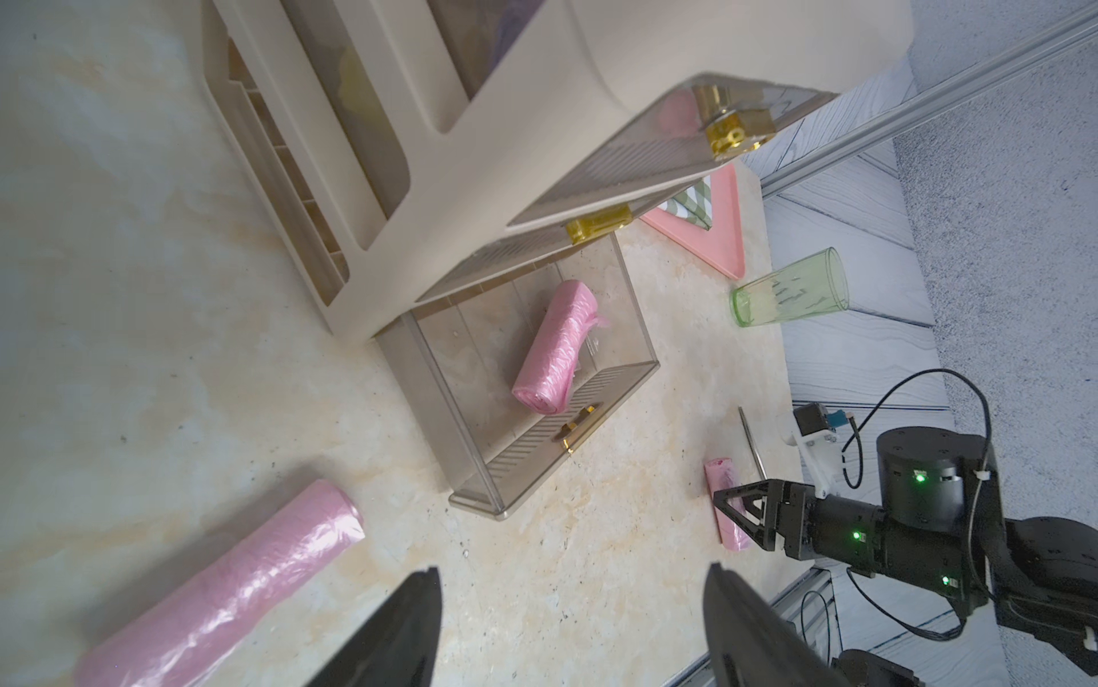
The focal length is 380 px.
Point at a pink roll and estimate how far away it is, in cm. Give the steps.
Pixel: (177, 642)
Edges: (198, 573), (245, 635)
Apparent span = √((245 − 198)² + (635 − 573)²) = 78 px
Physical span ≈ 3.2 cm
Depth = focal length × physical span / apparent span = 380 × 3.2 / 78 = 15.6 cm
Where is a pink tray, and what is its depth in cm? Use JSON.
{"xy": [718, 244], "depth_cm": 59.4}
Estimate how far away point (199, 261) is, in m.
0.193
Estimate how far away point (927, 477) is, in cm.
28.3
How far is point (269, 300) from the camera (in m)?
0.209
